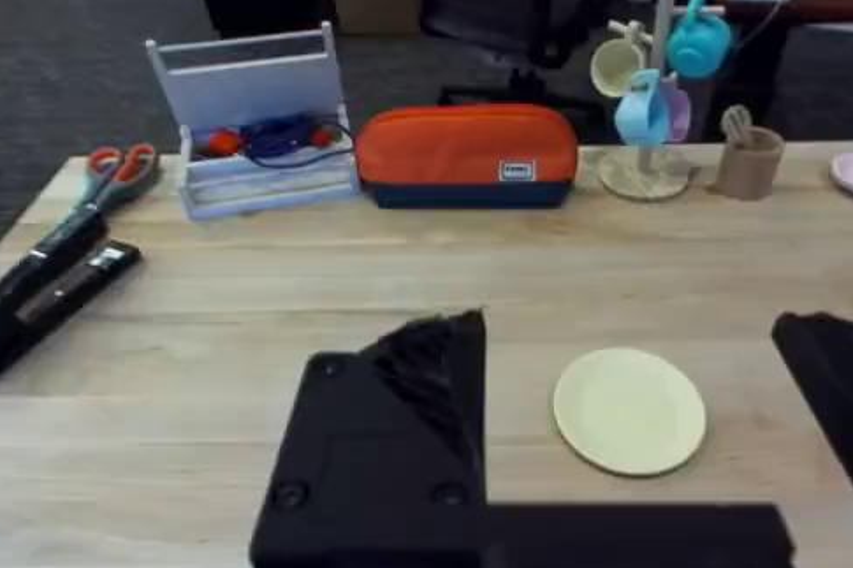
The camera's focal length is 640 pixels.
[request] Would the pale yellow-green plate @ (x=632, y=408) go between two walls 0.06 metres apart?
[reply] no
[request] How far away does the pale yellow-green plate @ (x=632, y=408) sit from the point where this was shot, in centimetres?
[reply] ~49.5 centimetres
